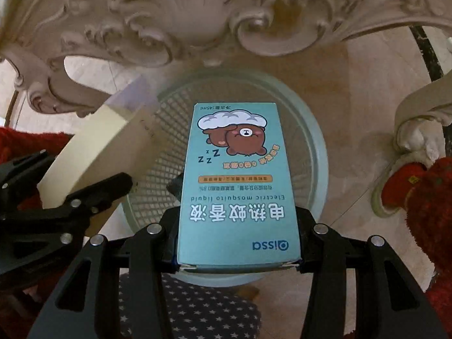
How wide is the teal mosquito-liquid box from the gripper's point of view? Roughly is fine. 5 cm.
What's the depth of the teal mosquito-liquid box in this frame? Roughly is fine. 7 cm.
